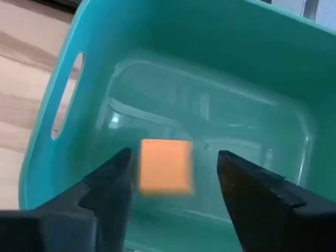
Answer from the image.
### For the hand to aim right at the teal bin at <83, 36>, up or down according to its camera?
Up

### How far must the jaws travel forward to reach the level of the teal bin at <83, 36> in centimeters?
3.2 cm

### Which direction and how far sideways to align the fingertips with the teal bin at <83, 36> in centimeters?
4.6 cm to the left

